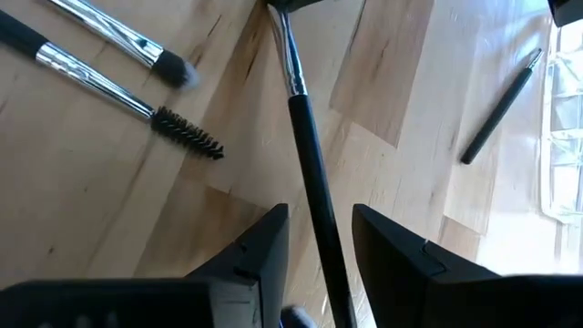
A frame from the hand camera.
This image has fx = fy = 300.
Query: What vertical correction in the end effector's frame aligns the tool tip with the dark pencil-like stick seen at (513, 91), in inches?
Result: up: 1.3
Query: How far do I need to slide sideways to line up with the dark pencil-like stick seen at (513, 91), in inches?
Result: right: 5.4
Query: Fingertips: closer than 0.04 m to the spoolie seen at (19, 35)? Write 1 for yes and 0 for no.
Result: 0
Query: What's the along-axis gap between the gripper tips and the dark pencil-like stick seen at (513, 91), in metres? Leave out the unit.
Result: 0.110
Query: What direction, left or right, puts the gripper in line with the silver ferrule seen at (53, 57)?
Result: left
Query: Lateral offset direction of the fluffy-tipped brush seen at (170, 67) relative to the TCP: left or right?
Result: left
